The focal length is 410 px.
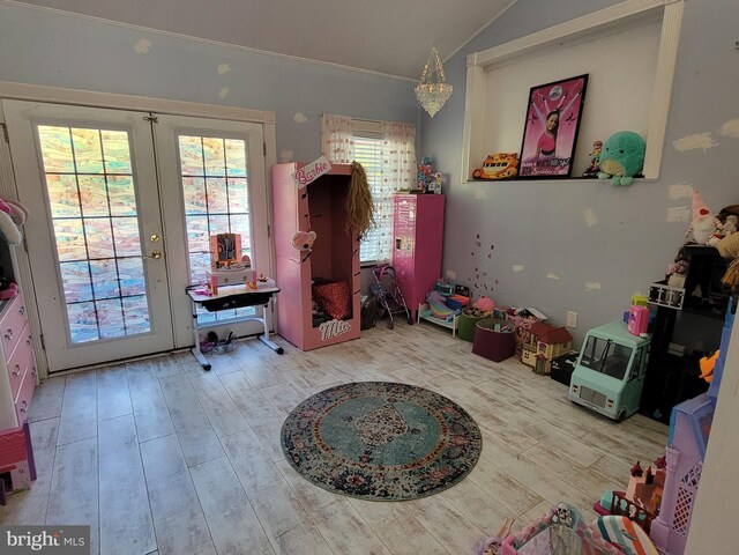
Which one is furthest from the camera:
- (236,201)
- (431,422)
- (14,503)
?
(236,201)

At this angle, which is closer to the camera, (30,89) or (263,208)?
(30,89)

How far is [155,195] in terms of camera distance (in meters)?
3.34

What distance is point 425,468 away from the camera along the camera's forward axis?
220cm

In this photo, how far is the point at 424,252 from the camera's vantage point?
4.42 meters

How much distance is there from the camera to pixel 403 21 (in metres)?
3.54

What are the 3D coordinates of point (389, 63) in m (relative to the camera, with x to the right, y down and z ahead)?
(0.20, -2.17, 4.11)

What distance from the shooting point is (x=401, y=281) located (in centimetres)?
456

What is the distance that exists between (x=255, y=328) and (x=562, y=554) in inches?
135

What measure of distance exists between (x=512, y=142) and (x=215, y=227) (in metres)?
2.88

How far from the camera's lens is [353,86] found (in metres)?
4.16

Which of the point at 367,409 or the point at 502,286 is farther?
the point at 502,286

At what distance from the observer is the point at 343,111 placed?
4148mm

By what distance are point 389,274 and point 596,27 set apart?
2.82m

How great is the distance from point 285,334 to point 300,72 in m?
2.51

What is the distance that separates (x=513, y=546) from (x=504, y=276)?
2978 millimetres

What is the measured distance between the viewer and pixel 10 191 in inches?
113

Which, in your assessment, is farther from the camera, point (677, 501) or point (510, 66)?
point (510, 66)

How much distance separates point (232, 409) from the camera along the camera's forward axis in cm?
277

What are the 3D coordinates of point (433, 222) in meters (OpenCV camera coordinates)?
(0.70, -0.60, 4.43)

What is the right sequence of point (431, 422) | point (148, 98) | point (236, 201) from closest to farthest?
point (431, 422), point (148, 98), point (236, 201)

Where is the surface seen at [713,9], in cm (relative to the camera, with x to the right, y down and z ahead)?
(210, -163, 248)

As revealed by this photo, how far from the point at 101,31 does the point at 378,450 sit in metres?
3.46
